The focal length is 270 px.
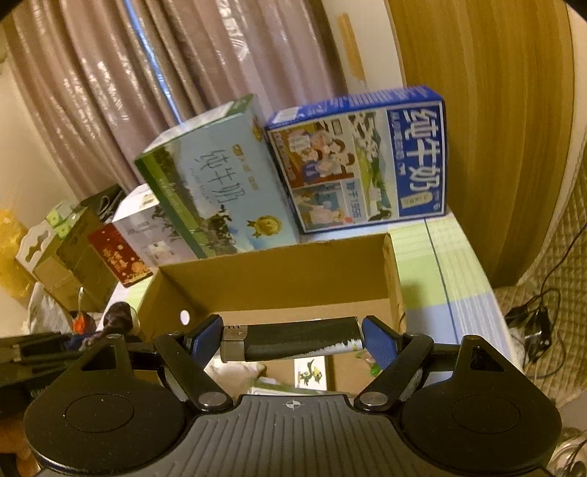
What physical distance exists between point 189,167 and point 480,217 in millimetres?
661

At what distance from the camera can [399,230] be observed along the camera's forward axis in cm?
46.8

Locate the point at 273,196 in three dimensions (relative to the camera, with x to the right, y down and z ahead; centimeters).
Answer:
(-3.0, -9.1, 43.0)

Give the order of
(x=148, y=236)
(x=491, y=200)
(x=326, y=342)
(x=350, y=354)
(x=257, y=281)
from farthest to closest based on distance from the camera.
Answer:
(x=491, y=200)
(x=148, y=236)
(x=257, y=281)
(x=350, y=354)
(x=326, y=342)

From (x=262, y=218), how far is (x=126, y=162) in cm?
131.0

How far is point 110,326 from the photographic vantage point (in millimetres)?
182

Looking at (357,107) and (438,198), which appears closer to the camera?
(357,107)

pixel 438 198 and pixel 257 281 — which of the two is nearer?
pixel 257 281

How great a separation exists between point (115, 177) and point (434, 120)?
160.3 cm

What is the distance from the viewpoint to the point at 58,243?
1034 mm

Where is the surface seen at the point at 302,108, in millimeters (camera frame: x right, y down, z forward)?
(17, -244, 414)

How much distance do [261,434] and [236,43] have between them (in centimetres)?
130.7

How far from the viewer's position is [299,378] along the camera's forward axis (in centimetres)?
31.5

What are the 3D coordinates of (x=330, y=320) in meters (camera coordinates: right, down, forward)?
(0.020, 0.035, 0.141)

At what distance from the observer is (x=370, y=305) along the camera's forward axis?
0.38 m

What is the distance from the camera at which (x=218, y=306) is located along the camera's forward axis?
0.44m

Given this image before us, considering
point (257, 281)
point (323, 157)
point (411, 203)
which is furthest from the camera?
point (411, 203)

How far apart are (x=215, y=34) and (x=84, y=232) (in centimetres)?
110.0

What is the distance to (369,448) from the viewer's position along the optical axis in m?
0.04

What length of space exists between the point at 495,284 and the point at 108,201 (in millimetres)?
1854

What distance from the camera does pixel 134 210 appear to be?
452 millimetres

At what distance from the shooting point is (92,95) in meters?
1.01

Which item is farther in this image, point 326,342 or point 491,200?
point 491,200
